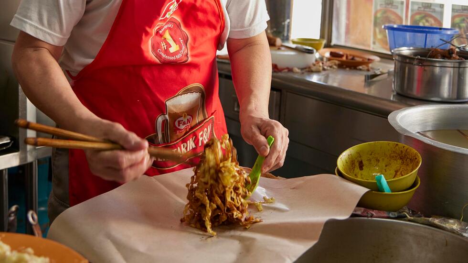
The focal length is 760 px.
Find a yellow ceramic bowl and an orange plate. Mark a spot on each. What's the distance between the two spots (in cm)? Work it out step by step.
Yellow ceramic bowl: pixel (380, 163), depth ~ 145.0 cm
Orange plate: pixel (351, 52), depth ~ 257.2 cm
Difference across the image ~ 34.5 cm
Depth difference = 257.2 - 145.0 = 112.2 cm
Distance = sqrt(difference across the image**2 + depth difference**2) = sqrt(34.5**2 + 112.2**2) = 117.4 cm
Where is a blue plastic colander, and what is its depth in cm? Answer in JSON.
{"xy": [418, 36], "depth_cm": 220.7}
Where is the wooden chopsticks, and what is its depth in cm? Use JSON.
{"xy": [86, 142], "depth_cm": 116.7}
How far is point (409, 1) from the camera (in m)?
2.48
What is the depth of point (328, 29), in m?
2.81
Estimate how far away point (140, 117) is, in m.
1.49
